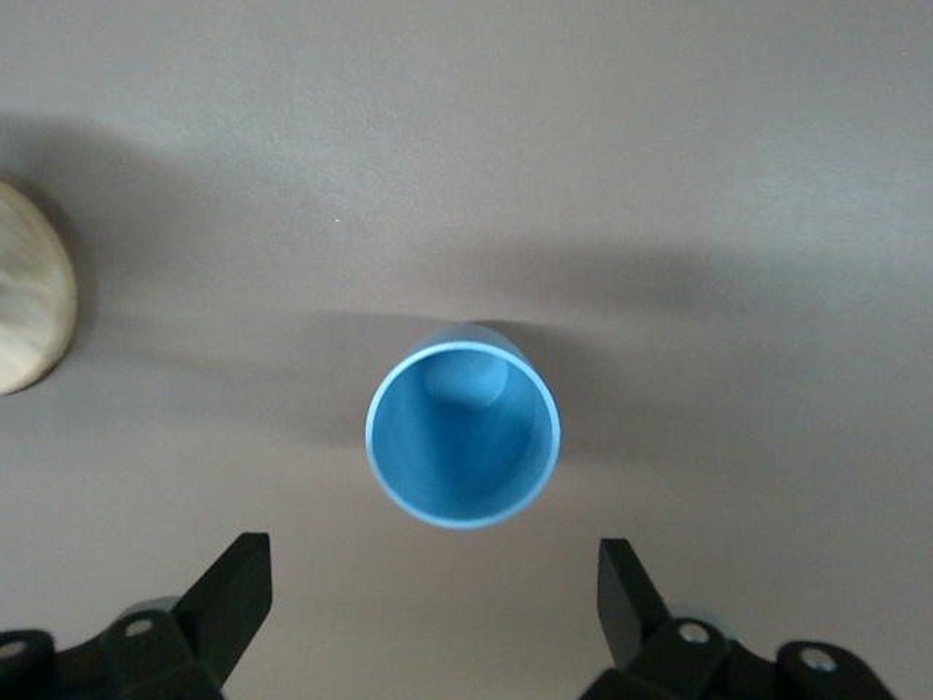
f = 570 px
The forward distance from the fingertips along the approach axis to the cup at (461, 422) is 0.166 m.
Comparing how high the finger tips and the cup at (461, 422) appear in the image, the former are lower.
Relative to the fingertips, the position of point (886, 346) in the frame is higher.
